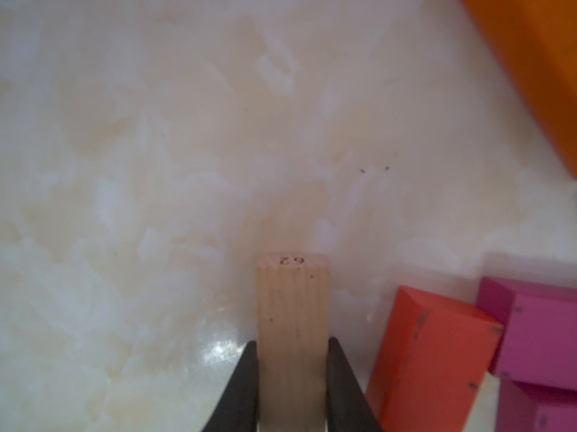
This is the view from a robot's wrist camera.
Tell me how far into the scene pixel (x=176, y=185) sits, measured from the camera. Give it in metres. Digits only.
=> 0.092
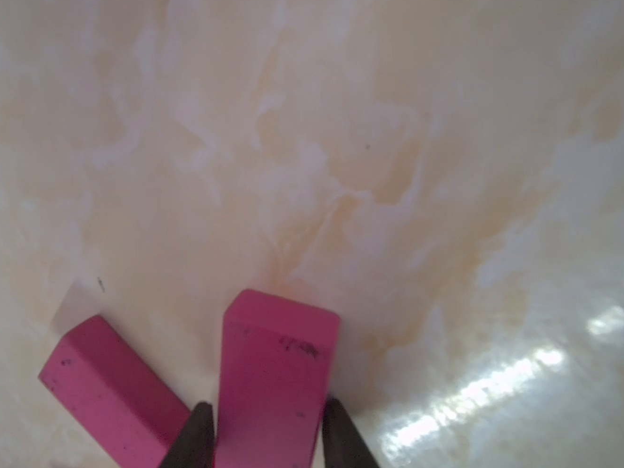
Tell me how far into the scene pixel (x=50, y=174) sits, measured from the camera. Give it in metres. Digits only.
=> 0.092
